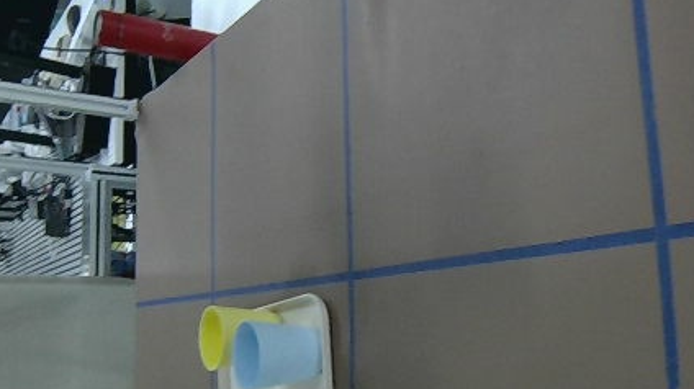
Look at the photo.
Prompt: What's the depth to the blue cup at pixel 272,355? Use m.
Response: Depth: 0.797 m.

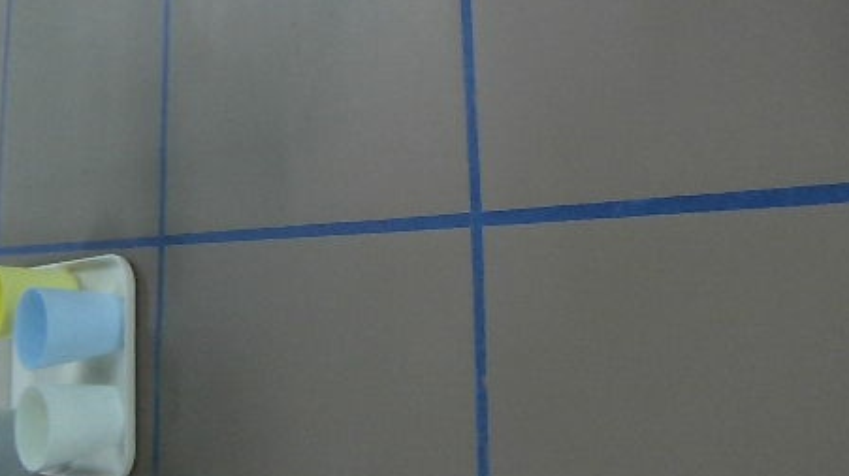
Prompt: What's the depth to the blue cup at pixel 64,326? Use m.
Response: Depth: 0.800 m.

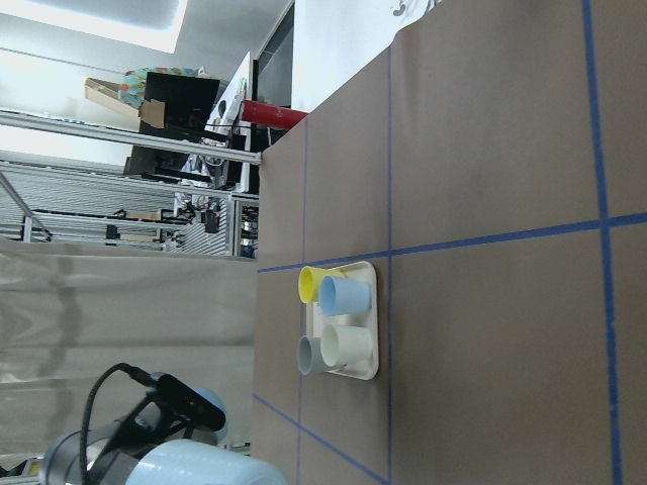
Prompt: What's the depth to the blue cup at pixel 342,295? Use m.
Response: Depth: 0.839 m.

